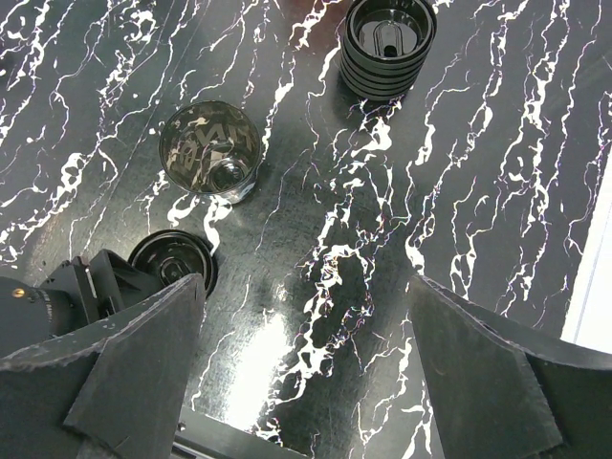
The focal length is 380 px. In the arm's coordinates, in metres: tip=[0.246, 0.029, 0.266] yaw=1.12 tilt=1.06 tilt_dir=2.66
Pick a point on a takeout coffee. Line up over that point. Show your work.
Takeout coffee: pixel (177, 259)
Going straight down, the gripper lands at: (298, 298)
Offset right in the picture ≈ -0.129 m
Offset up in the picture ≈ 0.041 m
Picture right, in the arm's axes = (cos(yaw), sin(yaw)) = (cos(1.12), sin(1.12)) = (0.436, 0.900)
Picture up, in the arm's axes = (-sin(yaw), cos(yaw)) = (-0.900, 0.436)
Move = offset right × picture right + offset up × picture up = -0.129 × (0.436, 0.900) + 0.041 × (-0.900, 0.436) = (-0.093, -0.098) m
New position = tip + move = (0.246, 0.029) + (-0.093, -0.098) = (0.153, -0.069) m
Distance to move = √((-0.093)² + (-0.098)²) = 0.135 m
Lined up before moving (within 0.02 m)? 0.135 ≥ 0.02, so no
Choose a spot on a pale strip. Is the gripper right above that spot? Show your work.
Pale strip: pixel (593, 288)
Going straight down, the gripper lands at: (298, 298)
Offset right in the picture ≈ 0.326 m
Offset up in the picture ≈ 0.007 m
Picture right, in the arm's axes = (cos(yaw), sin(yaw)) = (cos(1.12), sin(1.12)) = (0.436, 0.900)
Picture up, in the arm's axes = (-sin(yaw), cos(yaw)) = (-0.900, 0.436)
Move = offset right × picture right + offset up × picture up = 0.326 × (0.436, 0.900) + 0.007 × (-0.900, 0.436) = (0.136, 0.296) m
New position = tip + move = (0.246, 0.029) + (0.136, 0.296) = (0.382, 0.325) m
Distance to move = √(0.136² + 0.296²) = 0.326 m
Lined up (within 0.02 m)? 0.326 ≥ 0.02, so no
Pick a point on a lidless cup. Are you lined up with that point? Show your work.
Lidless cup: pixel (211, 152)
Going straight down, the gripper lands at: (298, 298)
Offset right in the picture ≈ -0.097 m
Offset up in the picture ≈ 0.162 m
Picture right, in the arm's axes = (cos(yaw), sin(yaw)) = (cos(1.12), sin(1.12)) = (0.436, 0.900)
Picture up, in the arm's axes = (-sin(yaw), cos(yaw)) = (-0.900, 0.436)
Move = offset right × picture right + offset up × picture up = -0.097 × (0.436, 0.900) + 0.162 × (-0.900, 0.436) = (-0.188, -0.017) m
New position = tip + move = (0.246, 0.029) + (-0.188, -0.017) = (0.058, 0.012) m
Distance to move = √((-0.188)² + (-0.017)²) = 0.189 m
Lined up (within 0.02 m)? 0.189 ≥ 0.02, so no
